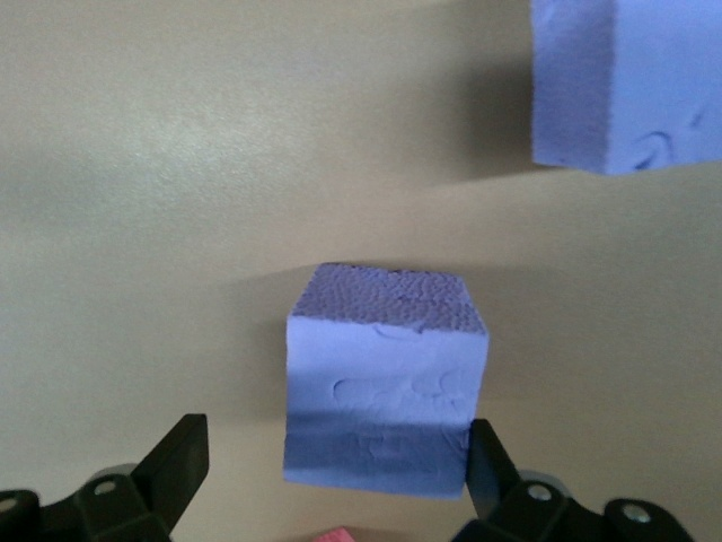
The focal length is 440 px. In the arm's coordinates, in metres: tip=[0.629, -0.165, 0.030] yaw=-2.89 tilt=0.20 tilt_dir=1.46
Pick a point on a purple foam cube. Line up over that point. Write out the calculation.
Purple foam cube: at (385, 378)
Where the gripper would land: (337, 441)
Offset right in the image ≈ 0.018 m
Offset up in the image ≈ 0.039 m
Image right, in the arm's axes = (cos(yaw), sin(yaw)) = (cos(-2.89), sin(-2.89)) = (-0.969, -0.249)
Image up, in the arm's axes = (-sin(yaw), cos(yaw)) = (0.249, -0.969)
Move = offset right * image right + offset up * image up = 0.018 * (-0.969, -0.249) + 0.039 * (0.249, -0.969) = (-0.008, -0.042) m
Goal = tip + move = (0.629, -0.165) + (-0.008, -0.042) = (0.621, -0.207) m
Distance to move = sqrt((-0.008)^2 + (-0.042)^2) = 0.043 m
Lined up before moving (within 0.02 m)? 0.043 >= 0.02, so no
